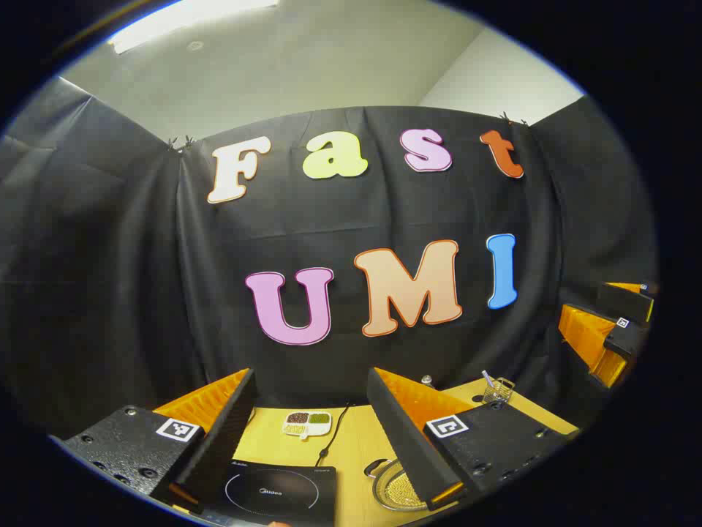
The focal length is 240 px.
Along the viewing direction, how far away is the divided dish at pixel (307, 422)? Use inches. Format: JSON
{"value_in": 22.8}

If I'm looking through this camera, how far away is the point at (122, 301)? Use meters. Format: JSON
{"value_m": 0.406}

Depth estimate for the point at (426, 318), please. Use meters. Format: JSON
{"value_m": 0.706}

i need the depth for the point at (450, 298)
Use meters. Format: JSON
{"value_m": 0.715}

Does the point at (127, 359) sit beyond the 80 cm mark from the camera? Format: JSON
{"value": false}

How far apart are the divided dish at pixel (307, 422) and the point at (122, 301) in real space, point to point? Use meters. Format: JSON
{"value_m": 0.708}

